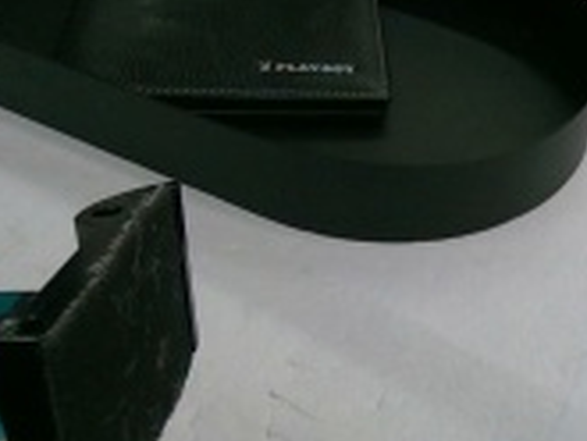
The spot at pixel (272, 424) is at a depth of 18.4cm.
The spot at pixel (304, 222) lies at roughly 23.1cm from the camera.
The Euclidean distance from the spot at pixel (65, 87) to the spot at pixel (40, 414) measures 18.7cm.
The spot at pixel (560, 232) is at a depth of 23.0cm.
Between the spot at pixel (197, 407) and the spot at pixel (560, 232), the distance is 12.0cm.
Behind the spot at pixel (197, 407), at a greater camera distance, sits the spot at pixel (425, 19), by 13.3cm.
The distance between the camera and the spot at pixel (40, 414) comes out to 7.9cm.
